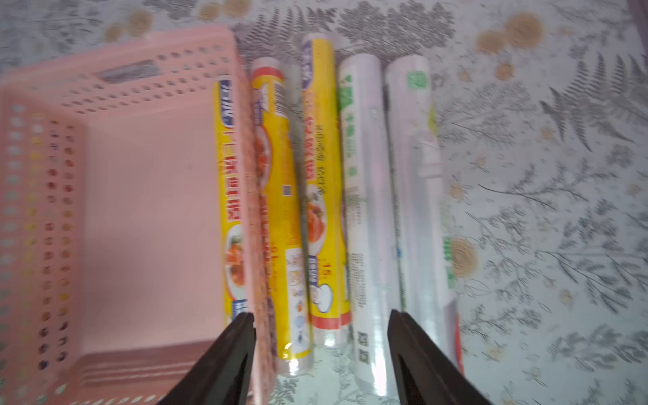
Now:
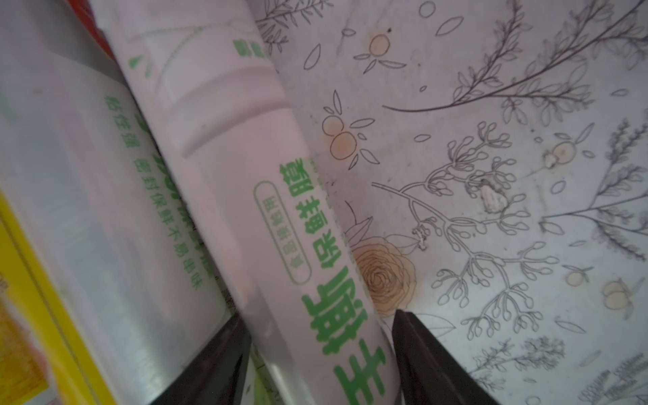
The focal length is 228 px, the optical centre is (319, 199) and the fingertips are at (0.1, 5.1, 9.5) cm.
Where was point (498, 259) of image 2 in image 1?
[516, 264]
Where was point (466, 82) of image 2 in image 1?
[511, 186]
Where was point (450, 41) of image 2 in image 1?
[507, 170]
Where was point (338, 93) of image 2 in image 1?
[459, 172]
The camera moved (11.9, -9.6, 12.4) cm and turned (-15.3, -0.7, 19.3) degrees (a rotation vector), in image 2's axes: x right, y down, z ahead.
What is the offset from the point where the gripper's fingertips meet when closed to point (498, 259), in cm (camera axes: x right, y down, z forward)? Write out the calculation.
In image 1: (516, 264)
Lens distortion: small
Without the rotation = (516, 264) rotated by (15.3, 0.7, -19.3) degrees = (521, 134)
Parallax in y = 134 - 259 = -125 px
Pixels from centre = 134 - 199 = -65 px
Depth = (focal length · move down - pixels from centre · move ahead) / parallax = (228 · (-9.6) - (-65) · 12.4) / (-125) = (-2188.8 - (-806)) / (-125) = -1382.8 / (-125) = 11.1 cm
Right of the camera ≈ 8.8 cm
Down from the camera ≈ 2.7 cm
From the fingertips = (right, down, depth) - fingertips = (8.8, 2.7, 11.1) - (0.1, 5.1, 9.5) = (8.7, -2.4, 1.6) cm
Would the fingertips close on that exact spot? no
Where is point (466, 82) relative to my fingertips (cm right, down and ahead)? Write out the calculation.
In image 1: (511, 186)
Lens distortion: small
Without the rotation = (511, 186) rotated by (15.3, 0.7, -19.3) degrees = (507, 51)
Parallax in x = 507 - 466 = 41 px
Pixels from centre = 507 - 319 = 188 px
Depth = (focal length · move right - pixels from centre · move ahead) / parallax = (228 · 11.9 - 188 · 12.4) / 41 = (2713.2 - 2331.2) / 41 = 382 / 41 = 9.3 cm
Right of the camera ≈ 6.0 cm
Down from the camera ≈ -4.5 cm
From the fingertips = (right, down, depth) - fingertips = (6.0, -4.5, 9.3) - (0.1, 5.1, 9.5) = (5.9, -9.6, -0.2) cm
Would the fingertips close on that exact spot? no
